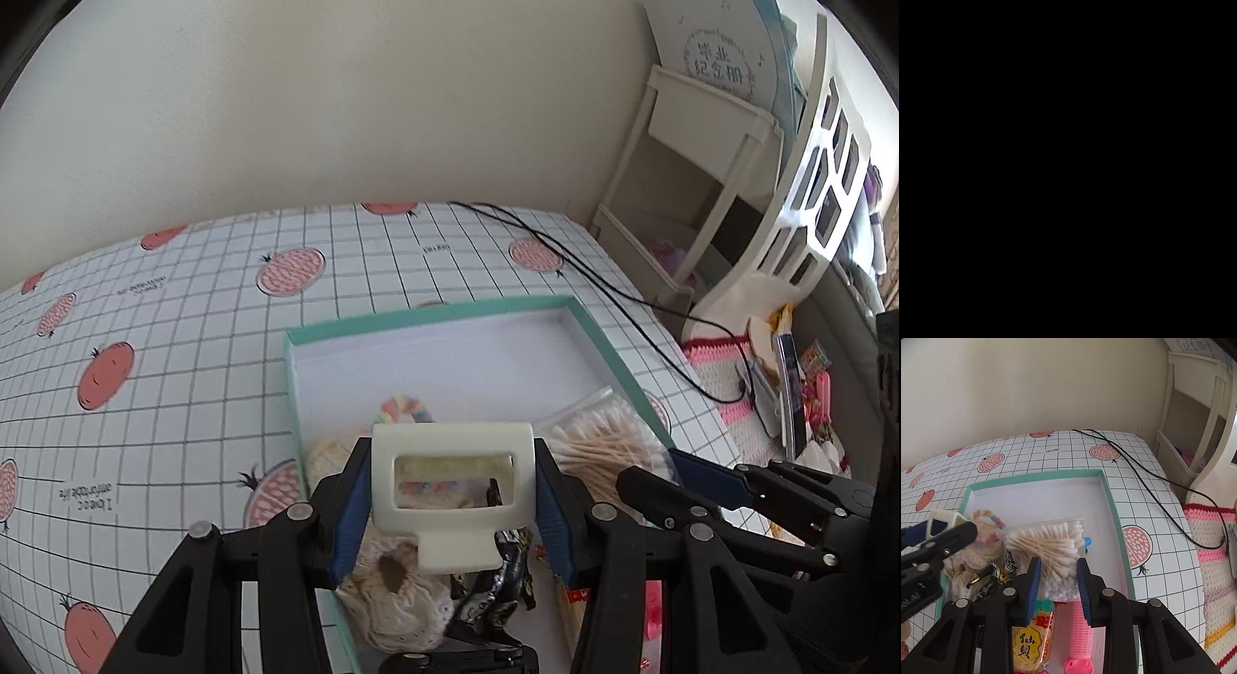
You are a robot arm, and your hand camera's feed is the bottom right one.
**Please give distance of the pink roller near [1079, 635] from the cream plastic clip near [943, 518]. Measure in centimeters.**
approx. 16.5 cm

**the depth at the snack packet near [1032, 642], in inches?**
approx. 4.1 in

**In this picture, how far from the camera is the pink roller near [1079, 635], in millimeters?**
approx. 111 mm

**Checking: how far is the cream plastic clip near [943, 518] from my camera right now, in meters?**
approx. 0.110 m

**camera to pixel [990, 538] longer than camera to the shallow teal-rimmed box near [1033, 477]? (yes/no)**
no

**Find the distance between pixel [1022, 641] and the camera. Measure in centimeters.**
approx. 10.5 cm

